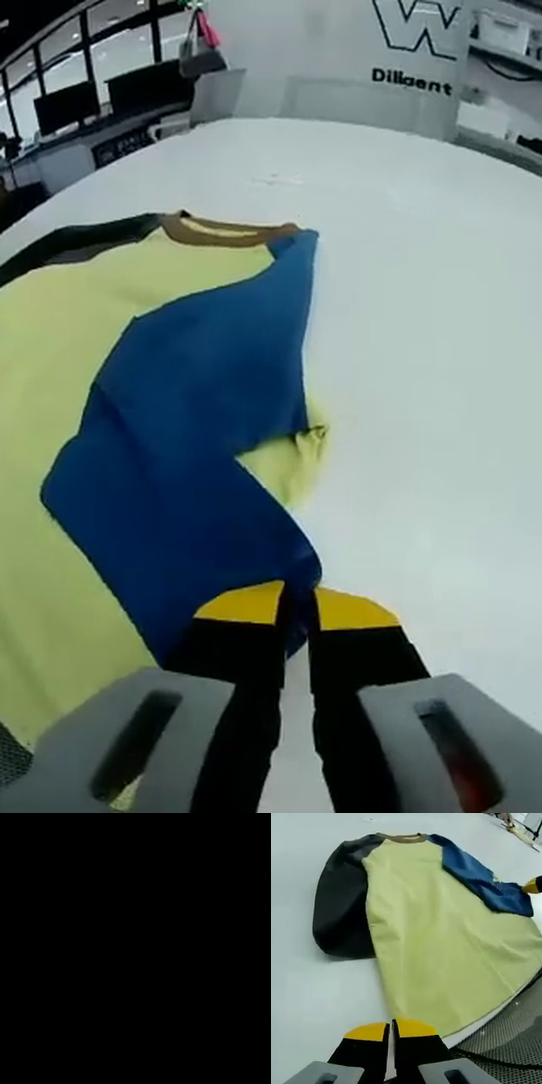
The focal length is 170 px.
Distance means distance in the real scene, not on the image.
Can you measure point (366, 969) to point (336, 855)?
19.7 cm.
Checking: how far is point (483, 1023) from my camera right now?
18.5 cm.
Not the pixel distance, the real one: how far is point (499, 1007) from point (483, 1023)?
3.6 cm.
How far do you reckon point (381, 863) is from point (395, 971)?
20.4 cm.
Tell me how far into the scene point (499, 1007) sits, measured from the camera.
20.0 cm.
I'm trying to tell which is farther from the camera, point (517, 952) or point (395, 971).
Point (517, 952).
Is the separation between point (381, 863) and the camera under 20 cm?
No.
